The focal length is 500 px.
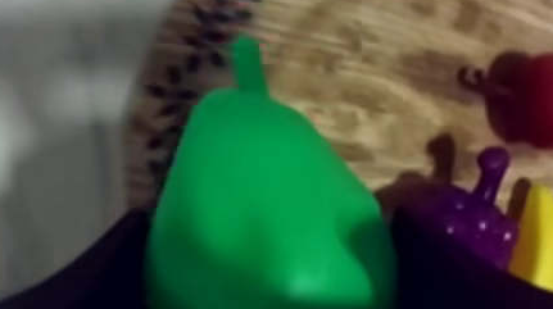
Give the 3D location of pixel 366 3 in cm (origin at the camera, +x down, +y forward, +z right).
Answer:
(-7.4, 23.5, 4.5)

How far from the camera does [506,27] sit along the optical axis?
24.8 centimetres

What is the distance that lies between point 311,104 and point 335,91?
14mm

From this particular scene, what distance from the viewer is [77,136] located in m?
0.23

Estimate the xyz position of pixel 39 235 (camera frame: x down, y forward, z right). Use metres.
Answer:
(0.043, 0.231, -0.121)

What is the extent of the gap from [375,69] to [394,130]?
0.03 m

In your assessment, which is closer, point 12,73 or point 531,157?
point 12,73

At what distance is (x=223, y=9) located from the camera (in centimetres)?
22.0

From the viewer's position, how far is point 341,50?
0.781 ft

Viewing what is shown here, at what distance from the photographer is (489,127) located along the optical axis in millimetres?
256

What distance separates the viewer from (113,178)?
23.3 cm

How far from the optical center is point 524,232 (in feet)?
0.81

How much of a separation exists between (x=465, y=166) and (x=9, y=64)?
24.3cm

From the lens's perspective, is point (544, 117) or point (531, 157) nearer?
point (544, 117)

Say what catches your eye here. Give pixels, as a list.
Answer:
- pear [264, 219]

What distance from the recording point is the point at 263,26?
226 mm

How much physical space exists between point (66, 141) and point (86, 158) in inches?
0.52
